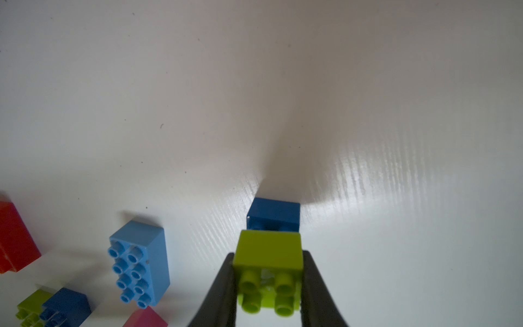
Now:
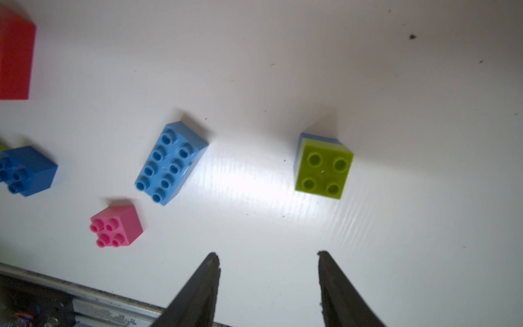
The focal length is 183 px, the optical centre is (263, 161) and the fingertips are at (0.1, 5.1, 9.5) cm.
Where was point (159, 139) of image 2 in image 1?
[110, 255]
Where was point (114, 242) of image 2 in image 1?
out of view
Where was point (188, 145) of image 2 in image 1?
[135, 247]
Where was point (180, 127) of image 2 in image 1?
[126, 230]
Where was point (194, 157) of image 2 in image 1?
[146, 255]
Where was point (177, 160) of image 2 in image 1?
[136, 265]
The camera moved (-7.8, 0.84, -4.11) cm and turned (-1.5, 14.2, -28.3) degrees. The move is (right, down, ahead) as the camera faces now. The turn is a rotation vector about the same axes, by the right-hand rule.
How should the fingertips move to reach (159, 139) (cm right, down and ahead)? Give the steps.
In image 1: (110, 255)
Lens distortion: small
Corrected for the turn = (110, 255) rotated by (1.5, -14.2, 28.3) degrees = (-26, 156)
Parallax in x = -26 − 159 = -185 px
Pixels from centre = -26 − 263 = -289 px
Depth = (focal length × move right − pixels from centre × move ahead) / parallax = (183 × (-7.8) − (-289) × (-4.11)) / (-185) = (-1427.4 − 1187.79) / (-185) = -2615.19 / (-185) = 14.1 cm
Right of the camera = (x − centre x) × depth / focal length = (159 − 263) × 14.1 / 183 = -8.0 cm
Down from the camera = (y − centre y) × depth / focal length = (139 − 161) × 14.1 / 183 = -1.7 cm
Offset = (right, down, depth) − fingertips = (-8.0, -1.7, 14.1) − (0.1, 5.1, 9.5) = (-8.1, -6.8, 4.6) cm
Would the fingertips close on that exact spot? no
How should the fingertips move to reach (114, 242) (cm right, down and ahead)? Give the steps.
In image 1: out of view, so can't triangulate
Depth ≈ 18.2 cm
Right of the camera ≈ -14.9 cm
Down from the camera ≈ 7.5 cm
Offset = (right, down, depth) − fingertips = (-14.9, 7.5, 18.2) − (0.1, 5.1, 9.5) = (-15.0, 2.4, 8.7) cm
Would the fingertips close on that exact spot? no
